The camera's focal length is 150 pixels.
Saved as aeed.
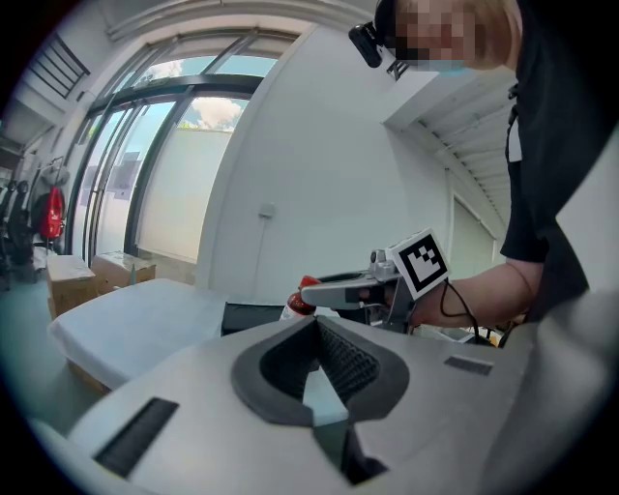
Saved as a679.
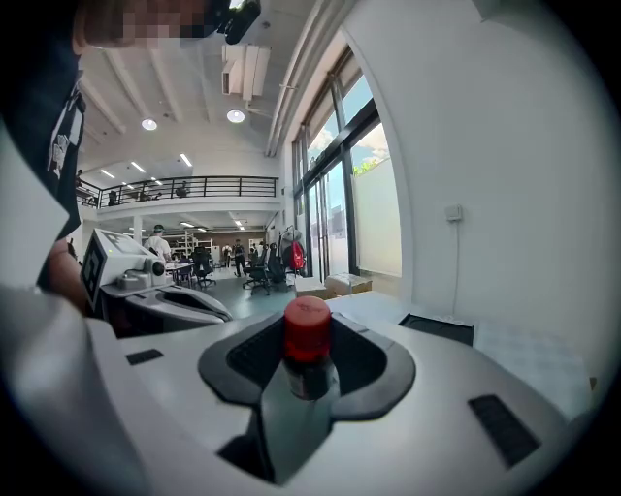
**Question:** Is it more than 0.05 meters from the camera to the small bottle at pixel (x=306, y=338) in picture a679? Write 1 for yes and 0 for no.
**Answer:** 1

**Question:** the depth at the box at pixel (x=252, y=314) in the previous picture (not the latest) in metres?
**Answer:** 0.434 meters.

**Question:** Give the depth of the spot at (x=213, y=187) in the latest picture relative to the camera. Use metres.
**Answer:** 4.422 meters.

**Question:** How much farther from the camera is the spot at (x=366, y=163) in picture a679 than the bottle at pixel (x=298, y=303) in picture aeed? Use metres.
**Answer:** 1.474 meters.

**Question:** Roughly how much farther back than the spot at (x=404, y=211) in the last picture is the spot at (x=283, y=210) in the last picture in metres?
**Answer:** 3.638 meters.

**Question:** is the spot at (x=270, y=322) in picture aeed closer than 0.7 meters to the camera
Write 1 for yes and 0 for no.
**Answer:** 1

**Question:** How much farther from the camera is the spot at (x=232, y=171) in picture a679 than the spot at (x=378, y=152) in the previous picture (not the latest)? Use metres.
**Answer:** 3.476 meters.

